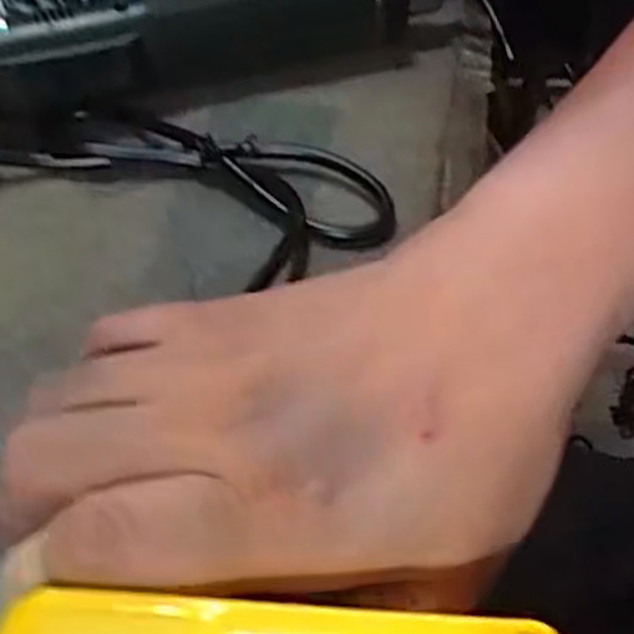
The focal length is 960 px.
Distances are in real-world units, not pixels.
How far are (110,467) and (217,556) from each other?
0.030 metres

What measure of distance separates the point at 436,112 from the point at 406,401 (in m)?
0.219

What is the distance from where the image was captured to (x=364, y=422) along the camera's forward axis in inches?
8.23

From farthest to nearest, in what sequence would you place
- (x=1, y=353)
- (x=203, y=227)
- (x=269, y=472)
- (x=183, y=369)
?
(x=203, y=227) > (x=1, y=353) > (x=183, y=369) > (x=269, y=472)

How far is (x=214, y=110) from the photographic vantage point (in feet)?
1.338

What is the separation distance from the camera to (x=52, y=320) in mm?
317

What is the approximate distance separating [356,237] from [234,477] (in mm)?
154

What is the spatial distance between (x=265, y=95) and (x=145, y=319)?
193mm

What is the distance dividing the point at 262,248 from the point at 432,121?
0.332ft

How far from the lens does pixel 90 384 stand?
224 mm

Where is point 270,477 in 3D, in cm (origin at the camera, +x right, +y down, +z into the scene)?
(-1.0, 3.4, 20.2)

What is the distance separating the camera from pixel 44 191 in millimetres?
369

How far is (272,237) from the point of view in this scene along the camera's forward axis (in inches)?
13.82

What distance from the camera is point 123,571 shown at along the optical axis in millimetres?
194

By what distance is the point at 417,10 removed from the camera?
0.447 meters

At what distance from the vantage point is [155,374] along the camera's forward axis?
0.223 metres

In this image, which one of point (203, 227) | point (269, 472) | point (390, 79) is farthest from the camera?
point (390, 79)

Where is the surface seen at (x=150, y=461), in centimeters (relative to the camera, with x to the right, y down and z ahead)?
(-3.5, 3.0, 20.4)

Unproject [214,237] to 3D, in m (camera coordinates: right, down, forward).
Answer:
(-0.037, -0.029, 0.352)

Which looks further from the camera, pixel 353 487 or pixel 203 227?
pixel 203 227

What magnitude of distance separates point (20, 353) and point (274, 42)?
7.43 inches

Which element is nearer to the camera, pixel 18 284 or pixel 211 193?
pixel 18 284

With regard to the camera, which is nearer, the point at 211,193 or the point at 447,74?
the point at 211,193
